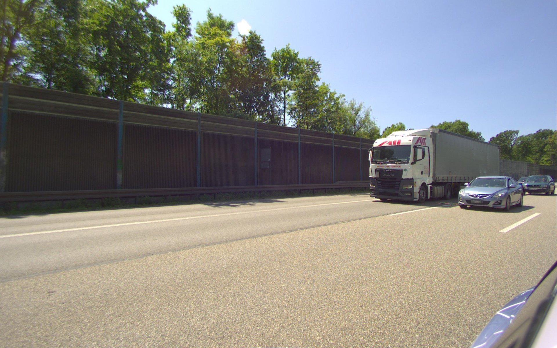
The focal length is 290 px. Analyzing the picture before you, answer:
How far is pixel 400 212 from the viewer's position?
36.3 ft

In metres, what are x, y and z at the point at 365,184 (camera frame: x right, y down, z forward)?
(7.63, 1.11, 24.33)

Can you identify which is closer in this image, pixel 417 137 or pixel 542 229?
pixel 542 229

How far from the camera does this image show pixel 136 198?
13020mm

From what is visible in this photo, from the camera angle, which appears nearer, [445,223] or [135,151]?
[445,223]

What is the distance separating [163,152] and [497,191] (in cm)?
1533

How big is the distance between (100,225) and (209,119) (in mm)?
9824

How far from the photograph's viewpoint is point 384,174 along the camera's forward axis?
1538 centimetres

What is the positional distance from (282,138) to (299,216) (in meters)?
11.1

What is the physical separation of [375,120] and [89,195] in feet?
133

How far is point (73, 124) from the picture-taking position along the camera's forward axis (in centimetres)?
1246

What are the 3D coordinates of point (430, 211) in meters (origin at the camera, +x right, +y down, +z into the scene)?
(6.18, 1.56, 11.44)

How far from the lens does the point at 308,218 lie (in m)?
9.51

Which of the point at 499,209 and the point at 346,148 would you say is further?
the point at 346,148

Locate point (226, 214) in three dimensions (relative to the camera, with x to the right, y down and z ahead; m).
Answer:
(-1.74, 1.51, 10.42)

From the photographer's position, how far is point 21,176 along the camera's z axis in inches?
446

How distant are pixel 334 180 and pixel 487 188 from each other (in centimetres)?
1225

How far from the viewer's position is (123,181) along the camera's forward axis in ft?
44.8

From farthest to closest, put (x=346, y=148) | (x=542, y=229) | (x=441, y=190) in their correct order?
(x=346, y=148)
(x=441, y=190)
(x=542, y=229)

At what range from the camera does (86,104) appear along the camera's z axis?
12820mm

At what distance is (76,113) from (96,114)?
0.75 meters

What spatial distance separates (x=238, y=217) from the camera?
9440 mm

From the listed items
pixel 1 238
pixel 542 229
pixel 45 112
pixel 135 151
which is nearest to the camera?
pixel 1 238
